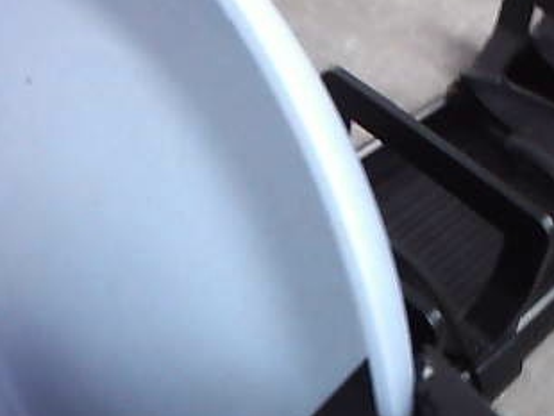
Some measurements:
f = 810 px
[request] So how far is the blue plate at (86, 174) from the surface at (211, 100)?
[reply] In the real scene, the blue plate at (86, 174) and the surface at (211, 100) are separated by 43 mm, point to point.
[request] So how far is the surface at (479, 63) from the surface at (149, 341)?
[reply] In the real scene, the surface at (479, 63) and the surface at (149, 341) are separated by 253 mm, point to point.
[request] So how far is the surface at (186, 118) from the surface at (481, 272)?
[reply] In the real scene, the surface at (186, 118) and the surface at (481, 272) are separated by 171 mm, point to point.
[request] So how far is the surface at (129, 238) from the surface at (419, 134)?
[reply] In the real scene, the surface at (129, 238) and the surface at (419, 134) are separated by 129 mm, point to point.
[request] closest to cam between the surface at (481, 272) and the surface at (129, 238)?
[reply] Comparing how far the surface at (481, 272) and the surface at (129, 238) are from the camera, the nearer is the surface at (129, 238).
[request] Please report the distance between the lens and the surface at (149, 341).
[reply] Along the camera's viewing axis, the surface at (149, 341) is 178 mm out.
[request] From where the camera is, is the surface at (211, 100) the more distant one compared to the blue plate at (86, 174)? (Y/N)
[reply] N
